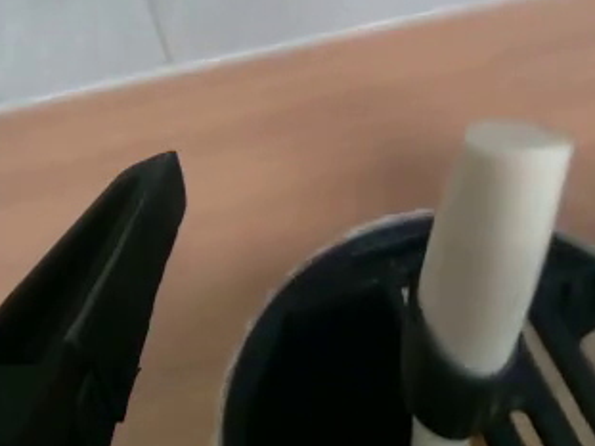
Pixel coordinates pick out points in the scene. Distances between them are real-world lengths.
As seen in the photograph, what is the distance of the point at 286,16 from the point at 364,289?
499mm

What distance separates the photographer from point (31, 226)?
51.1 cm

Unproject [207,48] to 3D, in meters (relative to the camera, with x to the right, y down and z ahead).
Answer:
(-0.091, -0.181, 0.646)

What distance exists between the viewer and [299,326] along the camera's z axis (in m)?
0.196

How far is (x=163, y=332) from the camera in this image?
43.2 cm

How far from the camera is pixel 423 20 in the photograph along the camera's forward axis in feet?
2.180

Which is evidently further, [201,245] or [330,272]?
[201,245]

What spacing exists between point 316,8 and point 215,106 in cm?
15.7

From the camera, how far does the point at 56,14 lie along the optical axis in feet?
1.934

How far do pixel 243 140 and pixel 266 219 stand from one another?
99 mm

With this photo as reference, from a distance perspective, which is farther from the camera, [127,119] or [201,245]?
[127,119]

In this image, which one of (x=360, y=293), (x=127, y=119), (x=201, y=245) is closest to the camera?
(x=360, y=293)

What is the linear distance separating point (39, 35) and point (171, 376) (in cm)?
37.2

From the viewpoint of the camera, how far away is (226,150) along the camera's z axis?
54.9 cm

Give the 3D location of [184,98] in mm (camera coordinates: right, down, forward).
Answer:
(-107, -121, 605)

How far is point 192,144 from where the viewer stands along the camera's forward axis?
55.8 centimetres

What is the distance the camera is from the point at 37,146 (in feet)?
1.895

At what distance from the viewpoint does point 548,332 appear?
18.1 cm

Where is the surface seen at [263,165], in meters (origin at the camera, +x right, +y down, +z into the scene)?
(-0.028, -0.050, 0.531)

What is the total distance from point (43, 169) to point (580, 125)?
0.475 m

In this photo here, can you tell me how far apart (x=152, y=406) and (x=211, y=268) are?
0.108 metres

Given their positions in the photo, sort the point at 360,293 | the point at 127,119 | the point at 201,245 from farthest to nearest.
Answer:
1. the point at 127,119
2. the point at 201,245
3. the point at 360,293
